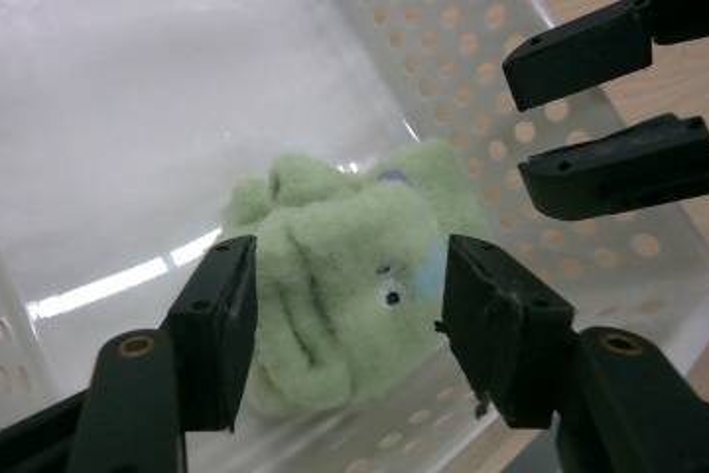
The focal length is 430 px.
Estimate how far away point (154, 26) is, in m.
0.195
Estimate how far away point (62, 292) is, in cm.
14.9
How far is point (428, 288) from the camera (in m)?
0.135
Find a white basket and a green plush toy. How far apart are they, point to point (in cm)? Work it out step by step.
White basket: pixel (93, 113), depth ≈ 17.2 cm
Green plush toy: pixel (351, 231), depth ≈ 12.0 cm
Offset across the image ≈ 11.2 cm
Depth offset = 17.2 - 12.0 = 5.2 cm
Distance = √(offset across the image² + depth offset²) = √(11.2² + 5.2²) = 12.3 cm
